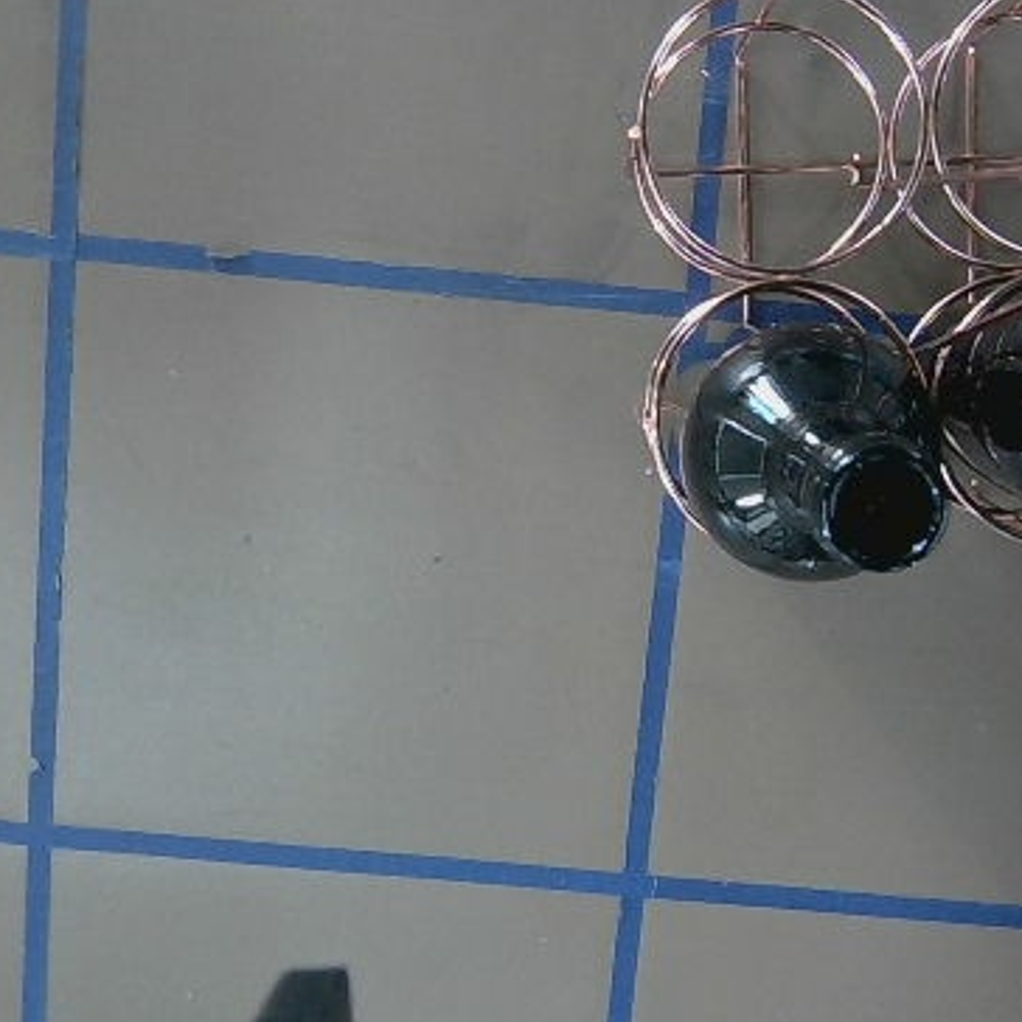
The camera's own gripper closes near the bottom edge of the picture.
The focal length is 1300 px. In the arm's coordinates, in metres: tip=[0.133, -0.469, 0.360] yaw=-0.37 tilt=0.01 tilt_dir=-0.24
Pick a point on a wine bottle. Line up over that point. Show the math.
Wine bottle: pixel (801, 402)
Where the gripper would land: (670, 570)
Error right in the picture ≈ 0.031 m
Error up in the picture ≈ 0.069 m
Picture right, in the arm's axes = (cos(yaw), sin(yaw)) = (cos(-0.37), sin(-0.37)) = (0.932, -0.362)
Picture up, in the arm's axes = (-sin(yaw), cos(yaw)) = (0.362, 0.932)
Move = error right × picture right + error up × picture up = 0.031 × (0.932, -0.362) + 0.069 × (0.362, 0.932) = (0.054, 0.053) m
Target = tip + move = (0.133, -0.469) + (0.054, 0.053) = (0.187, -0.416) m
Distance to move = √(0.054² + 0.053²) = 0.076 m
Lined up before moving (within 0.02 m)? 0.076 ≥ 0.02, so no
